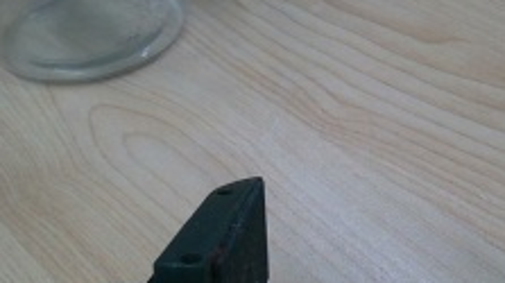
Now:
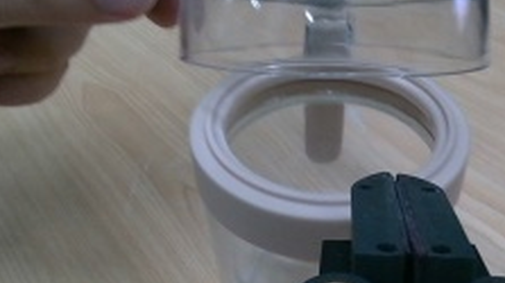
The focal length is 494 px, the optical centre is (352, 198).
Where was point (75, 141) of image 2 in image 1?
out of view
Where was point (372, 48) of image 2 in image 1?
out of view
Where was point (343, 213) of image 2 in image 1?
moved
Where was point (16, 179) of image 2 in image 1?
out of view
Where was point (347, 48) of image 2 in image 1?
out of view
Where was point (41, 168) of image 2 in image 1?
out of view
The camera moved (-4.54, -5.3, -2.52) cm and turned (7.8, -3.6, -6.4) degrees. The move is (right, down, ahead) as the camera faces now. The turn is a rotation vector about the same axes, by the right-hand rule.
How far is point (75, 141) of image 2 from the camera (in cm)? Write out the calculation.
Match in image 1: out of view, so can't triangulate
Depth ≈ 27.3 cm
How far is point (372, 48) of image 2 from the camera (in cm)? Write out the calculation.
Match in image 1: out of view, so can't triangulate
Depth ≈ 10.3 cm
